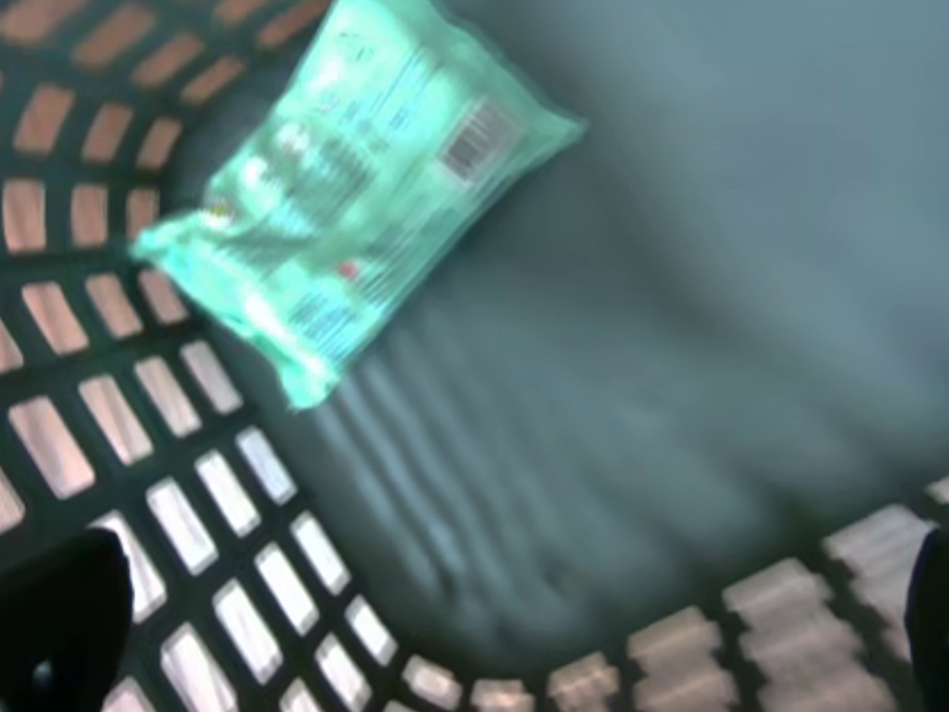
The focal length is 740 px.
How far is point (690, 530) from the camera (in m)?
0.255
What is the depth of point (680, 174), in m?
0.243
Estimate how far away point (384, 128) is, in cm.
23.2
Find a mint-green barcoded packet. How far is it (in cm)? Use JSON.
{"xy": [407, 126], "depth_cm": 23.2}
